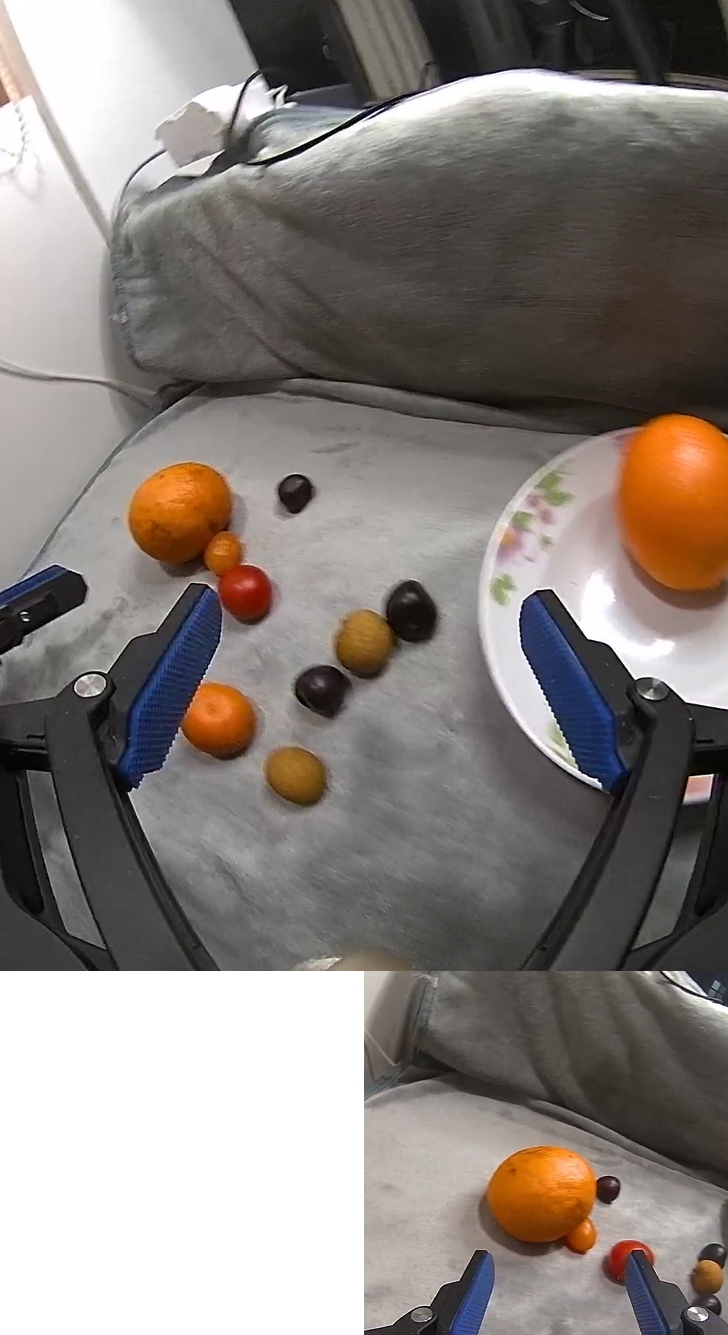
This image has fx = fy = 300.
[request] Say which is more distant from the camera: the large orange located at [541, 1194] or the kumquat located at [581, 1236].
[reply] the kumquat
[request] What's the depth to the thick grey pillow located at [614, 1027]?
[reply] 269 mm
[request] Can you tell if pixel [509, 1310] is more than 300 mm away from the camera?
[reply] no
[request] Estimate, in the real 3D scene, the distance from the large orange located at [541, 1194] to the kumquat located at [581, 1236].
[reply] 55 mm
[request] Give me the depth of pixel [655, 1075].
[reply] 285 mm
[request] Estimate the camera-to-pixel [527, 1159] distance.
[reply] 183 mm
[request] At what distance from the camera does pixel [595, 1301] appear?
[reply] 178 mm
